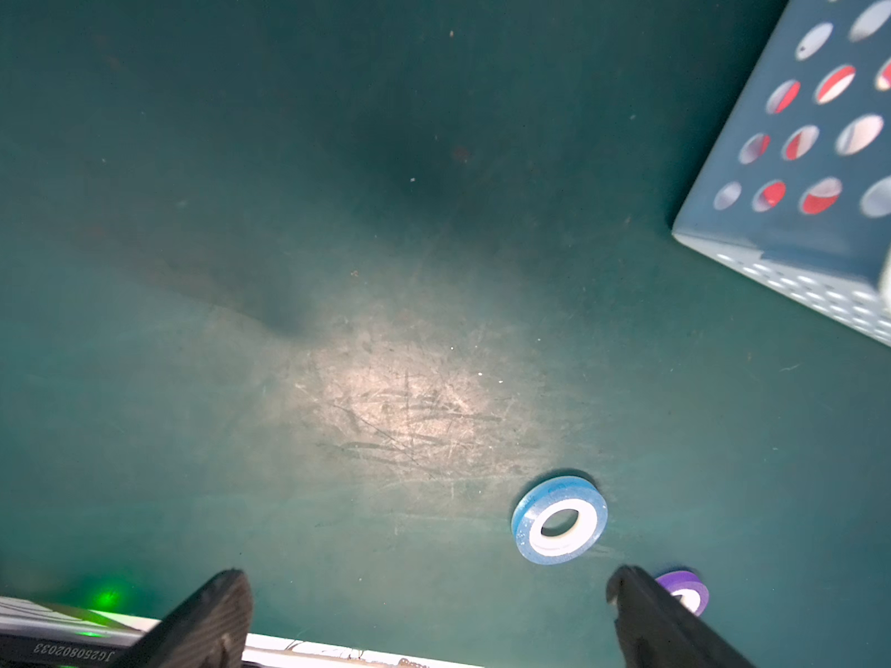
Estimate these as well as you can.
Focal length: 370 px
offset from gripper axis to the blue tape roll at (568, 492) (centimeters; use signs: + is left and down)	(-7.2, 6.7)
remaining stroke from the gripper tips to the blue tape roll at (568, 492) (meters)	0.086
